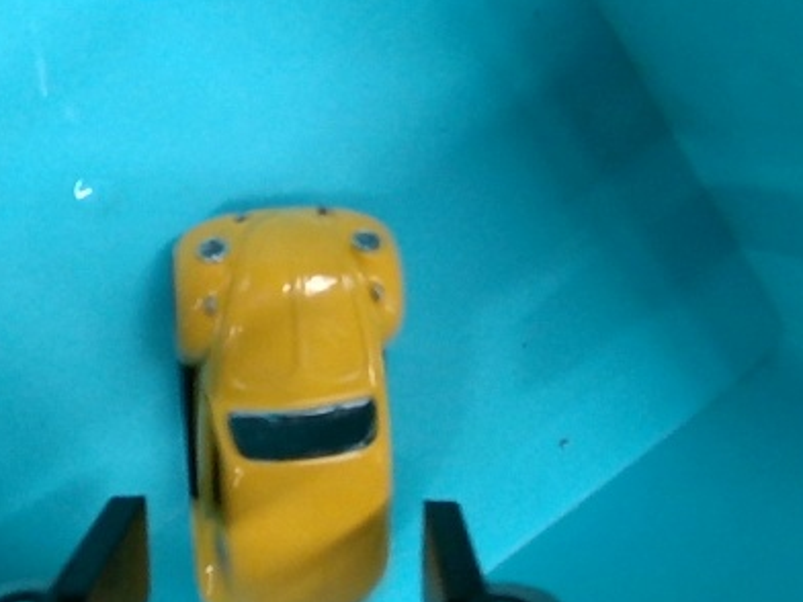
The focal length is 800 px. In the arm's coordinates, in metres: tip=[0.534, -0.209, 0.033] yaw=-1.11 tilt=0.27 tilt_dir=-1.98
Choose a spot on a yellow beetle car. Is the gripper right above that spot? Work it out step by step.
Yellow beetle car: pixel (289, 424)
Spot straight below the gripper: (288, 541)
Gap right in the image ~ 0.001 m
Gap up in the image ~ 0.027 m
Image right, in the arm's axes = (cos(yaw), sin(yaw)) = (cos(-1.11), sin(-1.11)) = (0.445, -0.896)
Image up, in the arm's axes = (-sin(yaw), cos(yaw)) = (0.896, 0.445)
Move = gap right * image right + gap up * image up = 0.001 * (0.445, -0.896) + 0.027 * (0.896, 0.445) = (0.025, 0.011) m
Goal = tip + move = (0.534, -0.209) + (0.025, 0.011) = (0.559, -0.198) m
Length of the move = sqrt(0.025**2 + 0.011**2) = 0.027 m
Lined up (within 0.02 m)? 0.027 >= 0.02, so no
